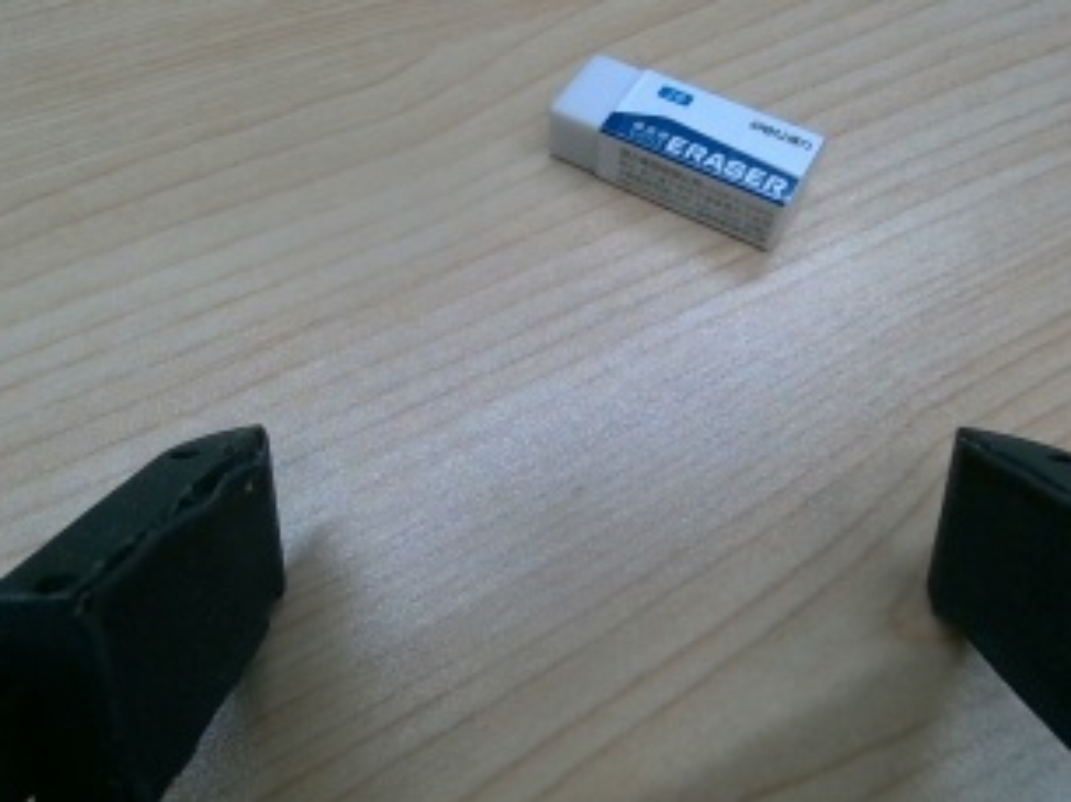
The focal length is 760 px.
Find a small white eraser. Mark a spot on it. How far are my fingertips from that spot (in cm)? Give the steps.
Where the fingertips would meet: pixel (593, 471), depth ≈ 11.4 cm
Small white eraser: pixel (705, 155), depth ≈ 12.1 cm
Forward = object depth - fingertip depth = 12.1 - 11.4 = 0.7 cm
Right of the fingertips ≈ 1.9 cm
Down from the fingertips ≈ -5.0 cm
Distance = √(forward² + right² + down²) = √(0.7² + 1.9² + (-5.0)²) = 5.4 cm
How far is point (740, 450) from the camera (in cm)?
10.9
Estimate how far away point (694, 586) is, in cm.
10.0
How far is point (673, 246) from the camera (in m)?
0.127
